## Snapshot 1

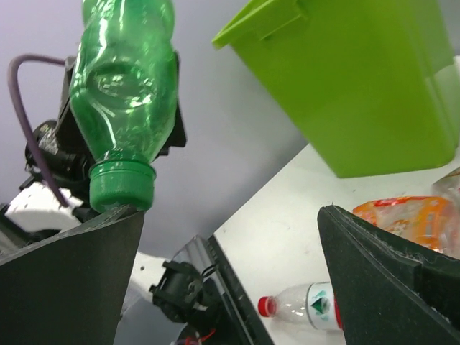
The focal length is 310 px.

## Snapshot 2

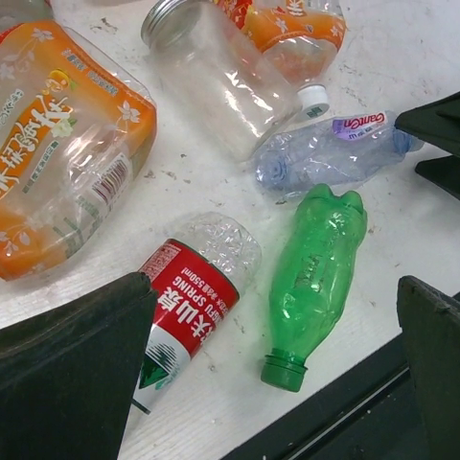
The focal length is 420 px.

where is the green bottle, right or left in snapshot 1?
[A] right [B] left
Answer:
[B] left
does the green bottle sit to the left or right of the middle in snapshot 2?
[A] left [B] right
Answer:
[B] right
